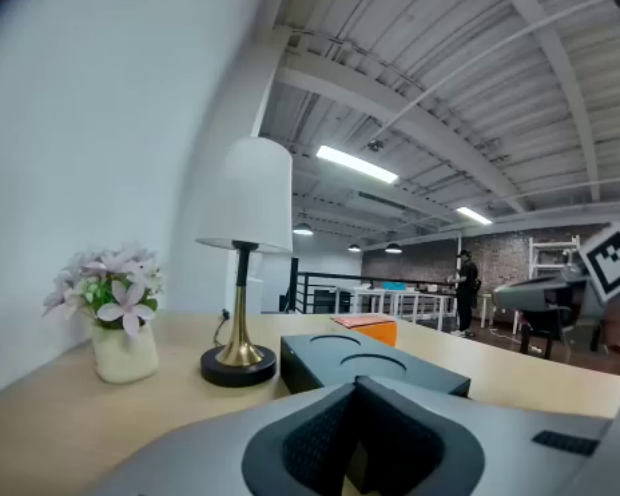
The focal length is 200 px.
[INFO] measured distance point (x=190, y=269) to point (x=303, y=150) (feet): 9
[INFO] point (x=302, y=151) to point (x=424, y=122) straight line (feet): 6
[INFO] farther from viewpoint the container at pixel (x=372, y=366) vs point (x=278, y=383): point (x=278, y=383)
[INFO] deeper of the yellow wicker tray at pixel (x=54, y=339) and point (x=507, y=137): Not visible
